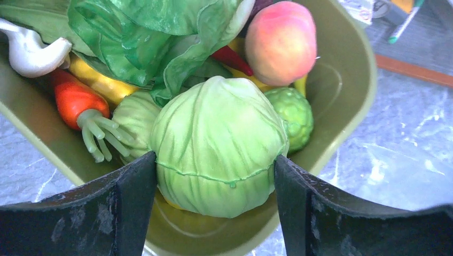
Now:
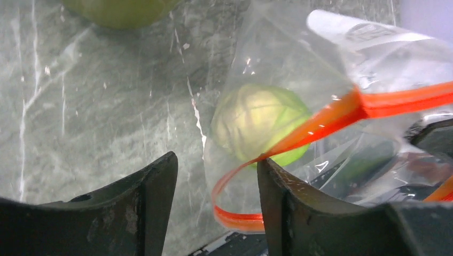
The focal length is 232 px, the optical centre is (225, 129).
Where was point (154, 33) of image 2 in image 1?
hidden
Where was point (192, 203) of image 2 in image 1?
out of view
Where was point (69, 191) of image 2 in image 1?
out of view
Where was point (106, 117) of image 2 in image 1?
out of view
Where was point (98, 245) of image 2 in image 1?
on the gripper
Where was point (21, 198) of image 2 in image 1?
out of view
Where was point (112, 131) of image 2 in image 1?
out of view
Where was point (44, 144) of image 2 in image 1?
out of view
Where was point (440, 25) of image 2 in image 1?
out of view
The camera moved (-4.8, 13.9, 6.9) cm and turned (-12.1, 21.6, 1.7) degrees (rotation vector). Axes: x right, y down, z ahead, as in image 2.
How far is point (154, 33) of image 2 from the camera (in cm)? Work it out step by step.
Match in image 1: hidden, so can't triangulate
Estimated depth ≈ 26.2 cm
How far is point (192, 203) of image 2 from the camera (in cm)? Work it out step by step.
Match in image 1: out of view, so can't triangulate
Estimated depth ≈ 29.4 cm
